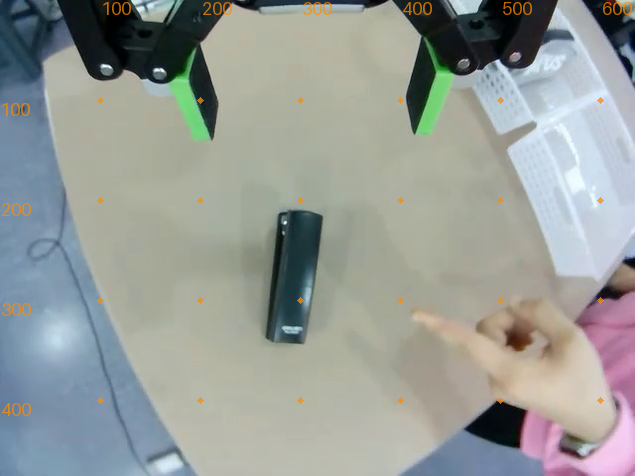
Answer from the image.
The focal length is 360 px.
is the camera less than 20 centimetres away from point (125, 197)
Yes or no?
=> No
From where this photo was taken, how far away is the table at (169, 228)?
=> I'd estimate 31.1 centimetres.
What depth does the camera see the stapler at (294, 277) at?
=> Approximately 28.5 centimetres.
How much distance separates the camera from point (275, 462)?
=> 29.8 centimetres from the camera.
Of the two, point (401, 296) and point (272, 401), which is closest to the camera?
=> It looks like point (272, 401) is nearer.
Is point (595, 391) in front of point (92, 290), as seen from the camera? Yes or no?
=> Yes
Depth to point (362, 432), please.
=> Looks like 32.5 centimetres.
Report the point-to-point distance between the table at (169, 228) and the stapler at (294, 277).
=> Around 12.6 centimetres, point to point.
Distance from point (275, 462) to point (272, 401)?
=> I'd say 6.7 centimetres.
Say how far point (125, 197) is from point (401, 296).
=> It comes to 28.8 centimetres.
